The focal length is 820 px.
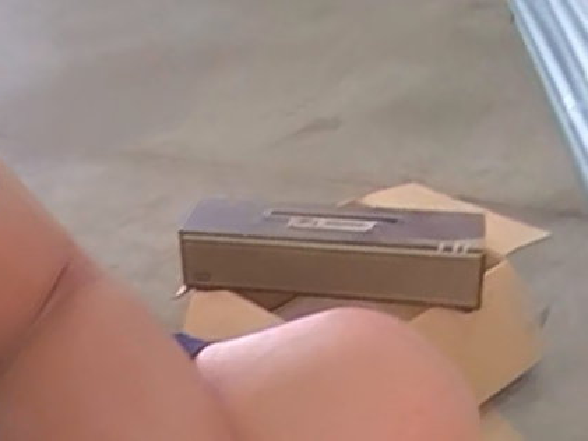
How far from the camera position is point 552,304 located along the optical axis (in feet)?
4.172

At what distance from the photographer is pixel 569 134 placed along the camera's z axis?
1.774m

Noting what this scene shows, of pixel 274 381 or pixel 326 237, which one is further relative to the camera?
pixel 326 237

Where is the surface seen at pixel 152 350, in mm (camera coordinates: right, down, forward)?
(-59, 54, 339)

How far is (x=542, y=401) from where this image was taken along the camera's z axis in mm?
1029

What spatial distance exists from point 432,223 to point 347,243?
110mm

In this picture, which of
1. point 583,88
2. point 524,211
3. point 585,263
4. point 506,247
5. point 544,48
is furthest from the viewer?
point 544,48

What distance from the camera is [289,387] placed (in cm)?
36.6

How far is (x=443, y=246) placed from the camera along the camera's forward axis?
99.3cm

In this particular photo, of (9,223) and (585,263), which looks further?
(585,263)

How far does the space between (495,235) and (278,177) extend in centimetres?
68.4

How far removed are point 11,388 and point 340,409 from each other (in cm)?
13.9

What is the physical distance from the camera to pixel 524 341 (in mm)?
1085

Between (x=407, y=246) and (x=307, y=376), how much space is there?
2.153 ft

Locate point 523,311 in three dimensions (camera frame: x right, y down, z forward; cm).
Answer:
(30.1, 12.0, 109.2)

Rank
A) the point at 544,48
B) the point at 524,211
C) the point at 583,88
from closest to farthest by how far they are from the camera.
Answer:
the point at 524,211, the point at 583,88, the point at 544,48

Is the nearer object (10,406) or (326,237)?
(10,406)

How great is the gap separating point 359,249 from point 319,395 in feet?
2.201

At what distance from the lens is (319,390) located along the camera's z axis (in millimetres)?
362

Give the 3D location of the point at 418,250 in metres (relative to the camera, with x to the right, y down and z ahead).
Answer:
(0.150, 0.036, 1.001)

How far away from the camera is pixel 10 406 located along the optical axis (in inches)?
13.21

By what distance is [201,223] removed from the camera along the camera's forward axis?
107.4 cm

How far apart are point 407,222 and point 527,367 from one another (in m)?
0.245
